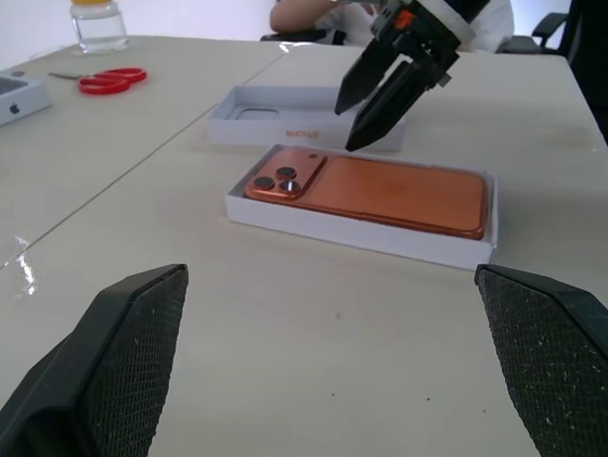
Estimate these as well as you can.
Q1. checking depth order, the surface at [427, 46] or the surface at [102, 359] nearer the camera?
A1. Between the surface at [427, 46] and the surface at [102, 359], the one more in the foreground is the surface at [102, 359].

Q2. How far do you reckon the surface at [141, 324] is from the surface at [28, 238]?
A2. The direct distance between the surface at [141, 324] and the surface at [28, 238] works out to 0.277 metres.

Q3. how much deeper in the frame is the surface at [12, 188] than the surface at [117, 447]
A3. The range offset of the surface at [12, 188] beyond the surface at [117, 447] is 0.287 metres.

Q4. Which sits further from the lens, the surface at [141, 324] or the surface at [28, 238]?
A4. Depth comparison of the surface at [28, 238] and the surface at [141, 324]: the farther is the surface at [28, 238].

Q5. What's the depth to the surface at [120, 162]?
A5. In camera coordinates, the surface at [120, 162] has a depth of 0.382 metres.

Q6. So how far is the surface at [12, 188] from the surface at [120, 162]?
A6. Straight-line distance, the surface at [12, 188] to the surface at [120, 162]: 0.091 metres.

Q7. Roughly how far is the surface at [427, 46] from the surface at [117, 447] in the actual scene?
A7. Taking depth into account, the surface at [427, 46] and the surface at [117, 447] are 0.296 metres apart.

